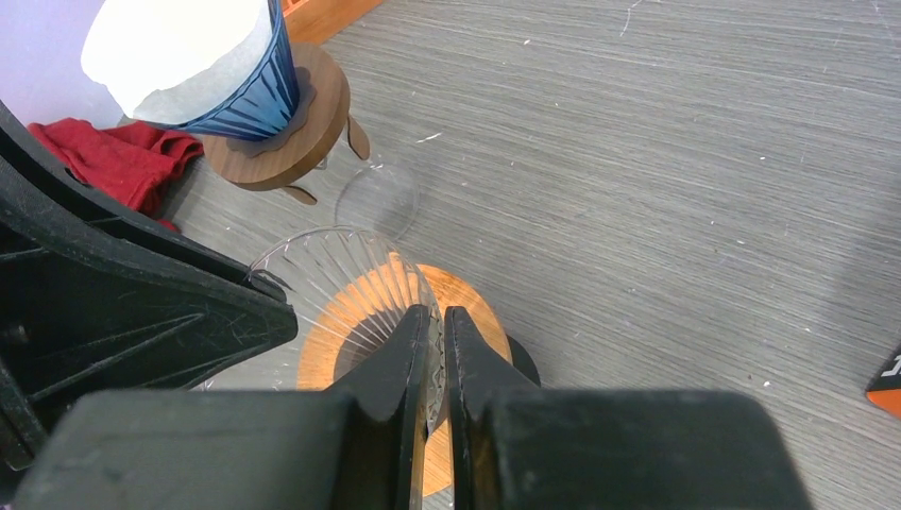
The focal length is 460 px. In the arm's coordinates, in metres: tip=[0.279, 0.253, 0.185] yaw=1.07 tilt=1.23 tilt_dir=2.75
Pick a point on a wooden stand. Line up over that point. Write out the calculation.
Wooden stand: pixel (455, 294)
Going straight down, the gripper lands at: (522, 369)
Gap right in the image ≈ -0.006 m
Gap up in the image ≈ 0.019 m
Image right, in the arm's axes = (cos(yaw), sin(yaw)) = (cos(1.07), sin(1.07)) = (0.480, 0.877)
Image up, in the arm's axes = (-sin(yaw), cos(yaw)) = (-0.877, 0.480)
Move = gap right × image right + gap up × image up = -0.006 × (0.480, 0.877) + 0.019 × (-0.877, 0.480) = (-0.020, 0.004) m
Goal = tip + move = (0.279, 0.253) + (-0.020, 0.004) = (0.259, 0.257) m
Distance to move = √((-0.020)² + 0.004²) = 0.02040 m
Lined up before moving (within 0.02 m)? 0.02040 ≥ 0.02, so no
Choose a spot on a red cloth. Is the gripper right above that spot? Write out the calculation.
Red cloth: pixel (130, 158)
Going straight down, the gripper lands at: (522, 369)
Gap right in the image ≈ -0.370 m
Gap up in the image ≈ 0.215 m
Image right, in the arm's axes = (cos(yaw), sin(yaw)) = (cos(1.07), sin(1.07)) = (0.480, 0.877)
Image up, in the arm's axes = (-sin(yaw), cos(yaw)) = (-0.877, 0.480)
Move = gap right × image right + gap up × image up = -0.370 × (0.480, 0.877) + 0.215 × (-0.877, 0.480) = (-0.366, -0.221) m
Goal = tip + move = (0.279, 0.253) + (-0.366, -0.221) = (-0.087, 0.032) m
Distance to move = √((-0.366)² + (-0.221)²) = 0.428 m
Lined up (within 0.02 m)? 0.428 ≥ 0.02, so no
